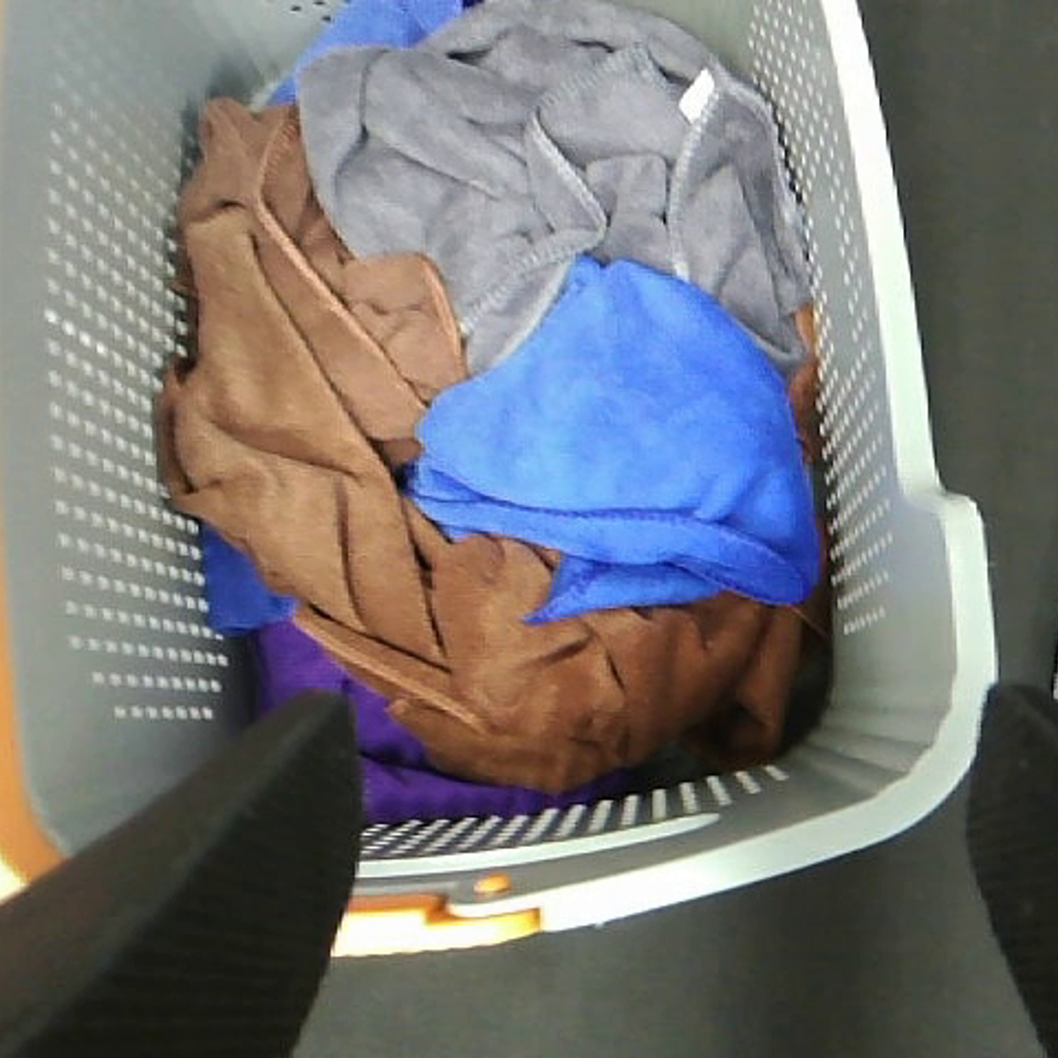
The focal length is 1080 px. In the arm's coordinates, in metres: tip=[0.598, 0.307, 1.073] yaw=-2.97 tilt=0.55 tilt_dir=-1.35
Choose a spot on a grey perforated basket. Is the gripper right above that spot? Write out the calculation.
Grey perforated basket: at (104, 693)
Where the gripper would land: (665, 713)
Offset right in the image ≈ -0.170 m
Offset up in the image ≈ 0.005 m
Image right, in the arm's axes = (cos(yaw), sin(yaw)) = (cos(-2.97), sin(-2.97)) = (-0.985, -0.171)
Image up, in the arm's axes = (-sin(yaw), cos(yaw)) = (0.171, -0.985)
Move = offset right × image right + offset up × image up = -0.170 × (-0.985, -0.171) + 0.005 × (0.171, -0.985) = (0.168, 0.024) m
Target = tip + move = (0.598, 0.307) + (0.168, 0.024) = (0.766, 0.331) m
Distance to move = √(0.168² + 0.024²) = 0.170 m
Lined up (within 0.02 m)? 0.170 ≥ 0.02, so no
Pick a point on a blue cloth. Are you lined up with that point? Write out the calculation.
Blue cloth: at (629, 446)
Where the gripper would land: (665, 713)
Offset right in the image ≈ -0.014 m
Offset up in the image ≈ 0.098 m
Image right, in the arm's axes = (cos(yaw), sin(yaw)) = (cos(-2.97), sin(-2.97)) = (-0.985, -0.171)
Image up, in the arm's axes = (-sin(yaw), cos(yaw)) = (0.171, -0.985)
Move = offset right × image right + offset up × image up = -0.014 × (-0.985, -0.171) + 0.098 × (0.171, -0.985) = (0.031, -0.094) m
Target = tip + move = (0.598, 0.307) + (0.031, -0.094) = (0.629, 0.213) m
Distance to move = √(0.031² + (-0.094)²) = 0.099 m
Lined up (within 0.02 m)? 0.099 ≥ 0.02, so no
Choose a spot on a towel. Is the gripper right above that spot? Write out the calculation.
Towel: at (545, 133)
Where the gripper would land: (665, 713)
Offset right in the image ≈ -0.051 m
Offset up in the image ≈ 0.230 m
Image right, in the arm's axes = (cos(yaw), sin(yaw)) = (cos(-2.97), sin(-2.97)) = (-0.985, -0.171)
Image up, in the arm's axes = (-sin(yaw), cos(yaw)) = (0.171, -0.985)
Move = offset right × image right + offset up × image up = -0.051 × (-0.985, -0.171) + 0.230 × (0.171, -0.985) = (0.090, -0.218) m
Target = tip + move = (0.598, 0.307) + (0.090, -0.218) = (0.688, 0.089) m
Distance to move = √(0.090² + (-0.218)²) = 0.236 m
Lined up (within 0.02 m)? 0.236 ≥ 0.02, so no
